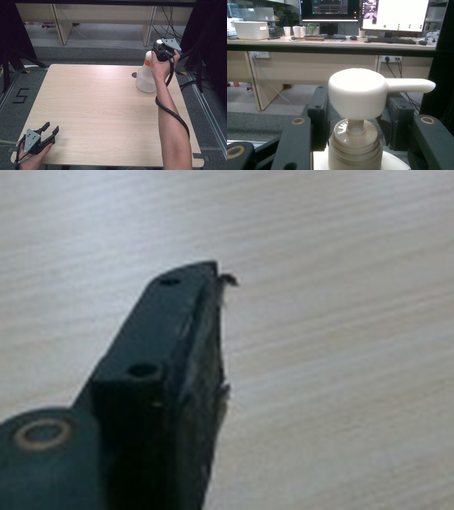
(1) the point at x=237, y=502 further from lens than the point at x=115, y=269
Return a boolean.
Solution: False
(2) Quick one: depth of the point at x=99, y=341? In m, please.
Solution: The range from the camera to the point at x=99, y=341 is 0.230 meters.
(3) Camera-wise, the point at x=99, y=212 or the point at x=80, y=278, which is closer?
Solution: Of the point at x=99, y=212 and the point at x=80, y=278, the one in front from the camera's view is the point at x=80, y=278.
